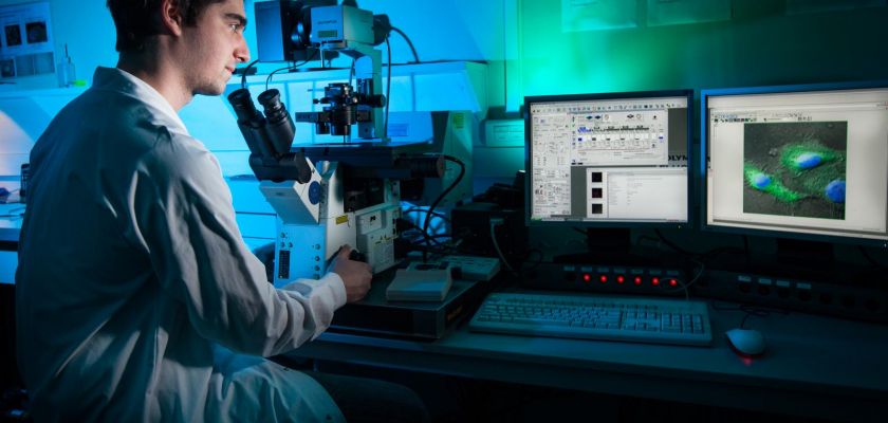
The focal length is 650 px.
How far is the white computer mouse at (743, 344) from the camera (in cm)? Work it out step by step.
Endpoints: (727, 340), (765, 340)
True size ≈ 7.2 cm
Apparent size = 765 - 727 = 38 px
Depth = focal length · true size / apparent size = 650 · 7.2 / 38 = 123.2 cm
